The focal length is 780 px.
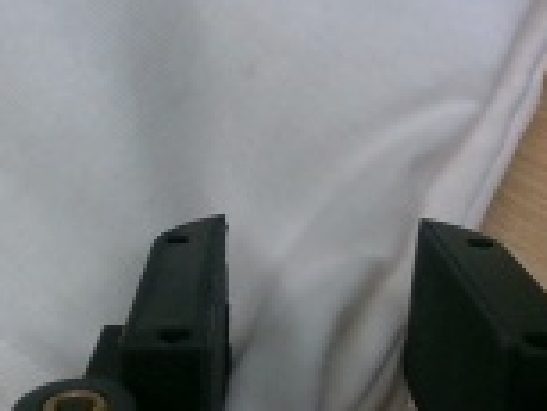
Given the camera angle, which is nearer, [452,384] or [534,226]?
[452,384]

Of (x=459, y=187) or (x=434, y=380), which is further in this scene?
(x=459, y=187)

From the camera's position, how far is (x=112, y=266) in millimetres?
98

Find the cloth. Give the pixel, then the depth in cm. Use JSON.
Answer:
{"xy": [112, 41], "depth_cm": 11.0}

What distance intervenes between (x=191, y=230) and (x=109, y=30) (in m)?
0.04

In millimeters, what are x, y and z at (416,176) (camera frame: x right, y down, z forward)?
(20, -4, 113)

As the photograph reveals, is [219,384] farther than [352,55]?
No

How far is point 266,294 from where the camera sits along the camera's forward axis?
3.85 inches

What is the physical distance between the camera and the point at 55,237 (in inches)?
3.87

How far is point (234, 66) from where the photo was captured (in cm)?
11.5

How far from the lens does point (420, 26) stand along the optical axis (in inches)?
4.94

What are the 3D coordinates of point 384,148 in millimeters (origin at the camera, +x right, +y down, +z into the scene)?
(16, -8, 113)

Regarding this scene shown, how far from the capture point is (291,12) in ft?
0.40

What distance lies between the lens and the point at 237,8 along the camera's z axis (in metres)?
0.12

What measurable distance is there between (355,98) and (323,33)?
1.2 cm

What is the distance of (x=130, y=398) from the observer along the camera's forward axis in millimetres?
68

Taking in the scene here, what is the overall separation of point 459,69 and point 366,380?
53 millimetres

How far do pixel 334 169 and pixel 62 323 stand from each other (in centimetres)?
4.3
